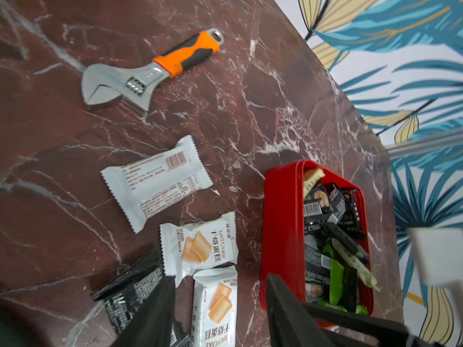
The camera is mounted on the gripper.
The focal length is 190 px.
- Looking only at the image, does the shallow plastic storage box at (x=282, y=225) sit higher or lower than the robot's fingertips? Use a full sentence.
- In the image, the shallow plastic storage box at (x=282, y=225) appears higher than the robot's fingertips.
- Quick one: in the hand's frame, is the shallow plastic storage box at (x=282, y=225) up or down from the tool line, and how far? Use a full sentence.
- In the gripper frame, the vertical correction needed to align with the shallow plastic storage box at (x=282, y=225) is 7.5 cm down.
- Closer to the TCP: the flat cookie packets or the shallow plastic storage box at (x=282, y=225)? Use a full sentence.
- Checking the flat cookie packets against the shallow plastic storage box, the one nearer my gripper is the flat cookie packets.
